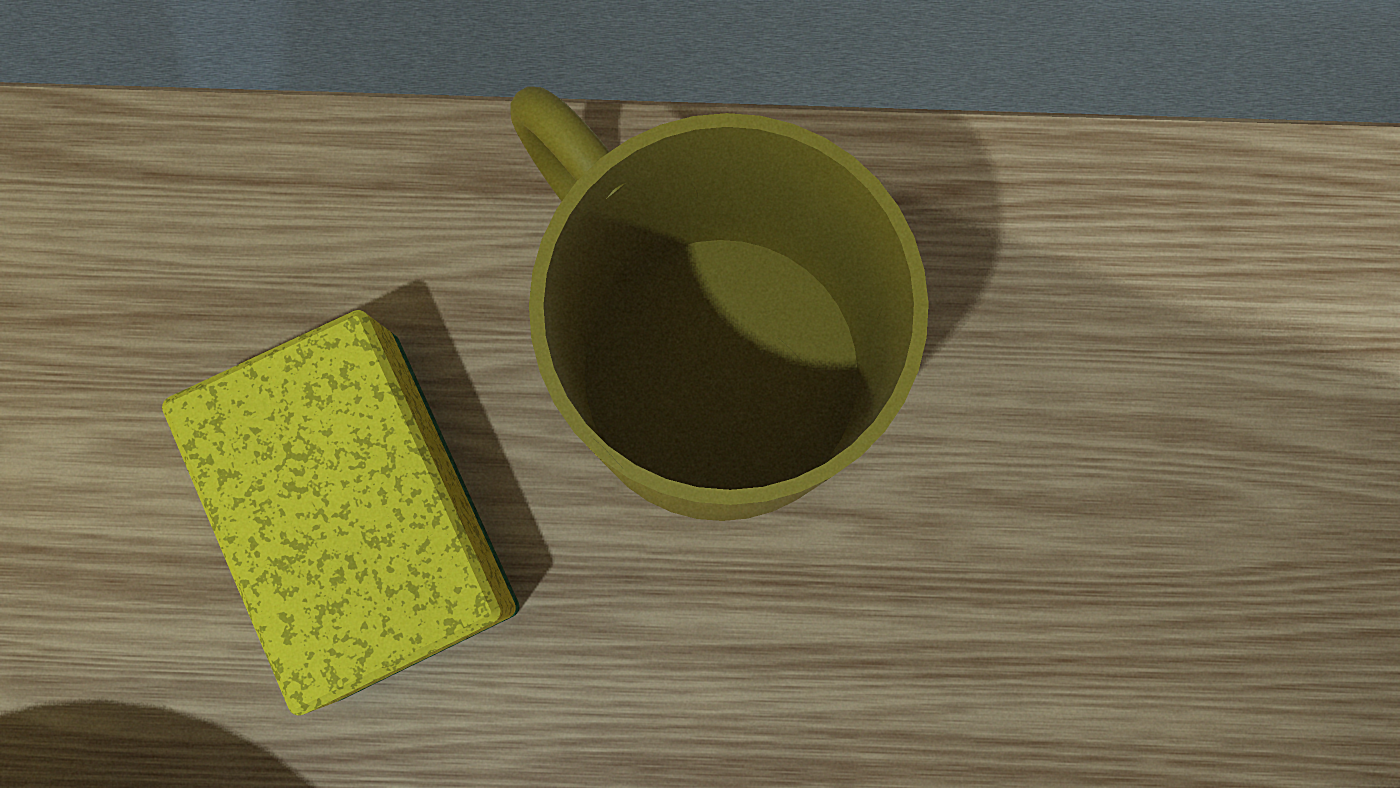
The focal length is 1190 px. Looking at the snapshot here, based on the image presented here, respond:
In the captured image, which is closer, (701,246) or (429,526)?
(429,526)

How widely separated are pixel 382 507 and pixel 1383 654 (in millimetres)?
271

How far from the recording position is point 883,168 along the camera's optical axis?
0.344 metres

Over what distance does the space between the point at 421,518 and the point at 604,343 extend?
0.072 m

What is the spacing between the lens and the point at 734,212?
0.310 meters

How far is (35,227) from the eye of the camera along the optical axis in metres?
0.342

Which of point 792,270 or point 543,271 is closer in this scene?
point 543,271

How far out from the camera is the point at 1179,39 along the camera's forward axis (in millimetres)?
1001

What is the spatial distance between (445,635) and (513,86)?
0.777m

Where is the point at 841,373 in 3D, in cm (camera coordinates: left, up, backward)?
(-3.9, 0.6, -33.2)

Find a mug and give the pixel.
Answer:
[720, 304]

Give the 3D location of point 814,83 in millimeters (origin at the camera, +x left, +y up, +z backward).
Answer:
(-96, 260, -995)

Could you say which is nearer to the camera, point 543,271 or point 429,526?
point 543,271

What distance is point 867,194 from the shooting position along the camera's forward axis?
0.821 feet

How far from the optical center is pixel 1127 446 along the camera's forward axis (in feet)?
1.092

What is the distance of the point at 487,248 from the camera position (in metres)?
0.341

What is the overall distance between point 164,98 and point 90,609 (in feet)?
0.484

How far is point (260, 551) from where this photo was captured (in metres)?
0.294
